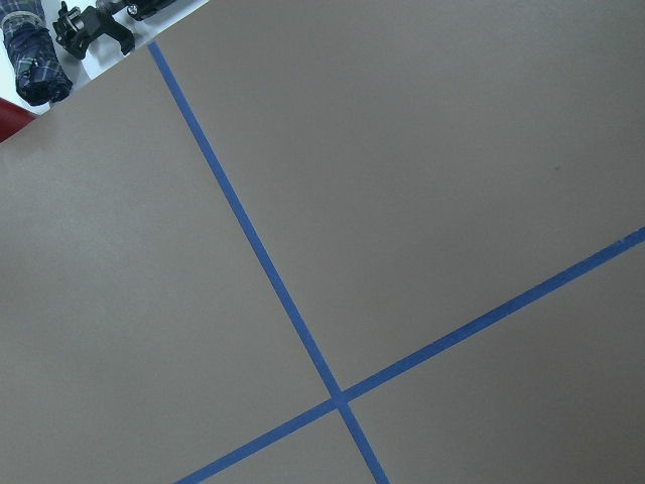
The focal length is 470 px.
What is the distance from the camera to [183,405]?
1.417 ft

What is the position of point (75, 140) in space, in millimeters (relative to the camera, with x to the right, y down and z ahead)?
(-255, -107, 481)

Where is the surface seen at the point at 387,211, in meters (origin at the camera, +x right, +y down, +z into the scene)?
(0.057, -0.030, 0.414)

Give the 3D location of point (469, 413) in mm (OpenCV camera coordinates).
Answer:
(120, 139, 385)

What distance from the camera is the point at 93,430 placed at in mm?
447

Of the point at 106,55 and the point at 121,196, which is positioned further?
the point at 106,55

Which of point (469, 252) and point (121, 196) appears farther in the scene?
point (121, 196)

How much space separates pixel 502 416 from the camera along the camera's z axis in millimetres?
380

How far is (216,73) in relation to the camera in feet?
1.502

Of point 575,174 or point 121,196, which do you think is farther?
point 121,196

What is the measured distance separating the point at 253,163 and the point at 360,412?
24.4 cm

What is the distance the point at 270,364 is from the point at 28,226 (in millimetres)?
292

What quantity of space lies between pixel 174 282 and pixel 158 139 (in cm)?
14.3

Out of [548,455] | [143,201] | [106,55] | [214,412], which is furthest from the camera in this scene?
[106,55]

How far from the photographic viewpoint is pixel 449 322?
0.395m

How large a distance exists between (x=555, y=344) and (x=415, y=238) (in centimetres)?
14.1

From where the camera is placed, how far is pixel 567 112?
393 mm

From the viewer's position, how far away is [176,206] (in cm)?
45.2

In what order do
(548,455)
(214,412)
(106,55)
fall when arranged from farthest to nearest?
1. (106,55)
2. (214,412)
3. (548,455)

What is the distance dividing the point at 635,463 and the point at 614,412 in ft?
0.131

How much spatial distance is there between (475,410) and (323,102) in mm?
300

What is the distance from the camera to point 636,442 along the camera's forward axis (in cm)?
36.0

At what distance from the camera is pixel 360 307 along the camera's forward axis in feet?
1.346
